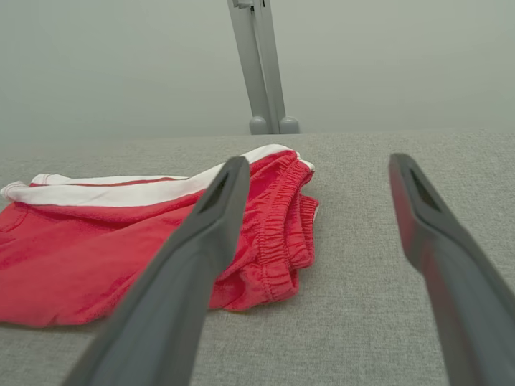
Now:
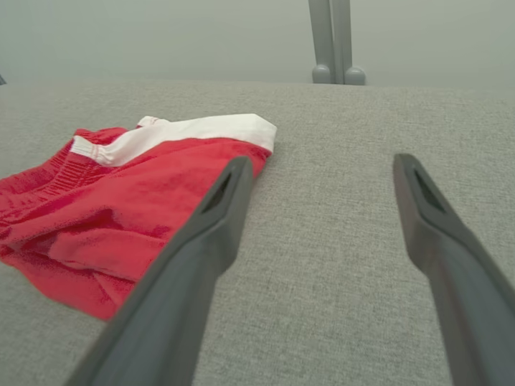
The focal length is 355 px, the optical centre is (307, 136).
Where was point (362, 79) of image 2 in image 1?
[296, 128]
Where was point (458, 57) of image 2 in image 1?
[376, 103]
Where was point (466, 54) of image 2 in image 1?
[382, 100]
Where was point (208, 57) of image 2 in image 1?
[146, 115]
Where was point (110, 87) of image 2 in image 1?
[47, 151]
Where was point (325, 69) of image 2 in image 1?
[261, 120]
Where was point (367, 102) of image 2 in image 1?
[293, 149]
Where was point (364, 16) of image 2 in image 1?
[291, 72]
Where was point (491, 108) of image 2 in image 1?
[394, 146]
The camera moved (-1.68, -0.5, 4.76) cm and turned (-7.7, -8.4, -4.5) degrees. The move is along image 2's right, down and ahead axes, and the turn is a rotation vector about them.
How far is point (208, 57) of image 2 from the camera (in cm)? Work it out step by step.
Same point in image 1: (146, 115)
Lens distortion: small
Corrected for the turn = (146, 115) rotated by (7.7, 8.4, 4.5) degrees = (207, 59)
Shift in y = 59 - 57 = 2 px, too small to triangulate
Depth by eye ≈ 76.8 cm
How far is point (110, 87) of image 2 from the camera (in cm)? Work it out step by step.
Same point in image 1: (47, 151)
Lens distortion: too large to triangulate
Depth by eye ≈ 46.7 cm
